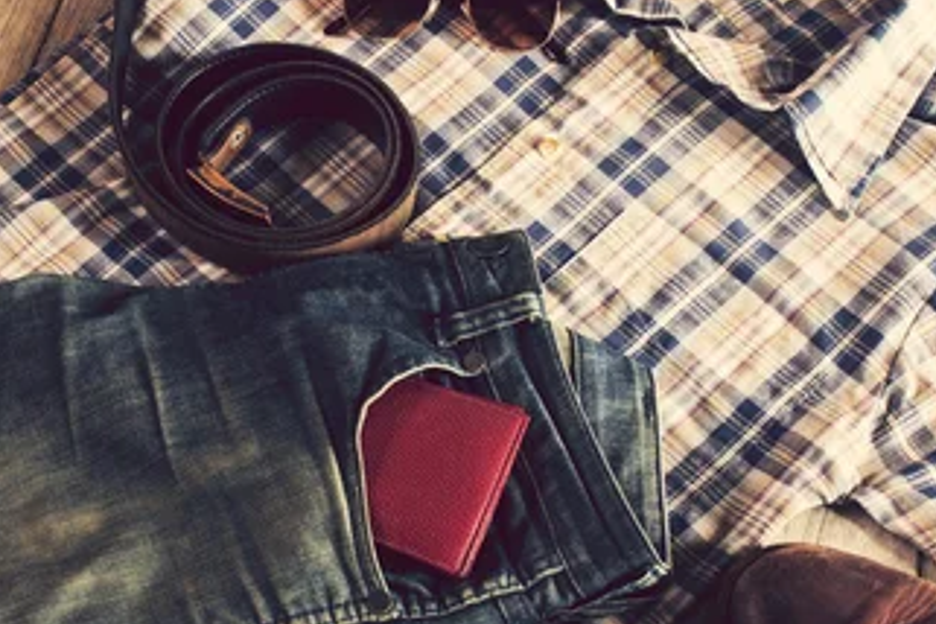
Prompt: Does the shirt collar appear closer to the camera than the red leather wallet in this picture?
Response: No

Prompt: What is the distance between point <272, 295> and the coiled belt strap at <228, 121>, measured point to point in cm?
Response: 12.3 cm

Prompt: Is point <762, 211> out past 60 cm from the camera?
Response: Yes

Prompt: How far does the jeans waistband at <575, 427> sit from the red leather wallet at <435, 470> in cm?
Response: 8.0 cm

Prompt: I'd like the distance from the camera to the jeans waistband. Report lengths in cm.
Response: 106.9 cm

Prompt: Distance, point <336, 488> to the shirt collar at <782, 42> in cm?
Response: 40.6 cm

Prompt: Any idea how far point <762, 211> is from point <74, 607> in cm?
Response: 45.6 cm

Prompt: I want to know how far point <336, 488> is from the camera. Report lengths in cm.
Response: 104.2 cm

